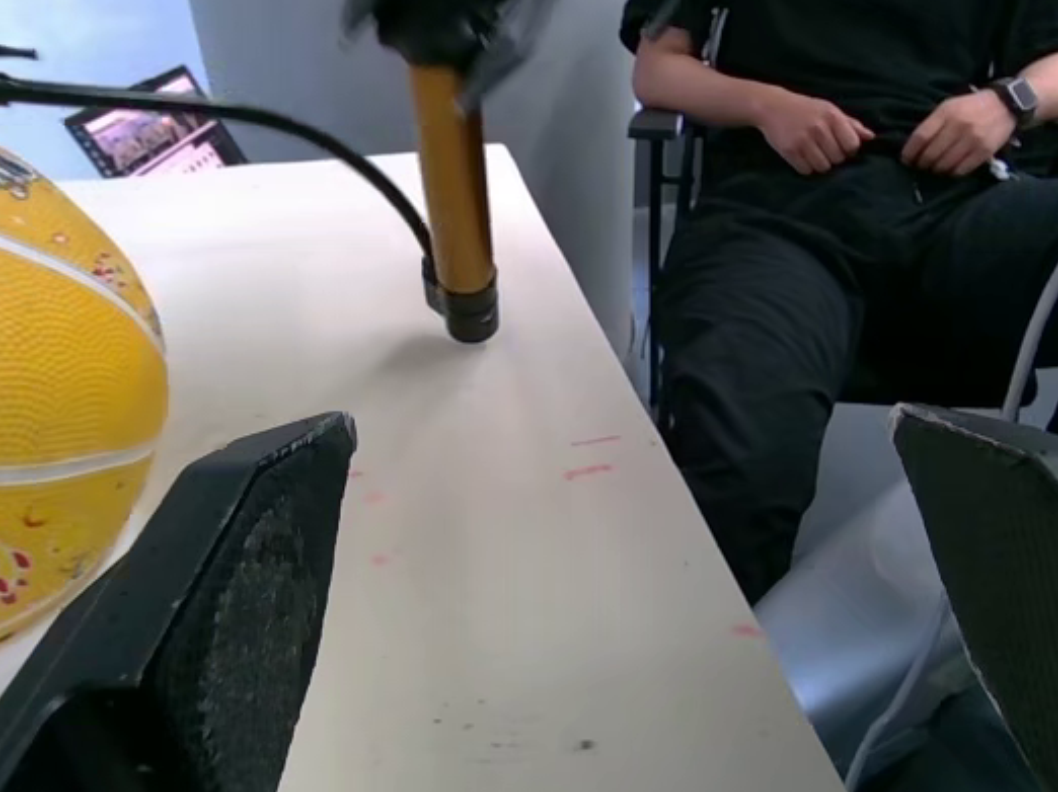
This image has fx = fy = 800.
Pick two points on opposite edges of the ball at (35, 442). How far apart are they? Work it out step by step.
Actual size ≈ 13.9 cm
Endpoints: (35, 173), (35, 616)
Size in pixels = 616 - 173 = 443 px
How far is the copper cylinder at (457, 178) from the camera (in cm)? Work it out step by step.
Actual size ≈ 2.7 cm
Endpoints: (424, 182), (484, 175)
Size in pixels = √((484 - 424)² + (182 - 175)²) = 60 px
Depth = focal length · actual size / size in pixels = 800 · 2.7 / 60 = 36.0 cm
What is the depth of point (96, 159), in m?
0.81
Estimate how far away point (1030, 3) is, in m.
0.96
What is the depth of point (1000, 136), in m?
0.90
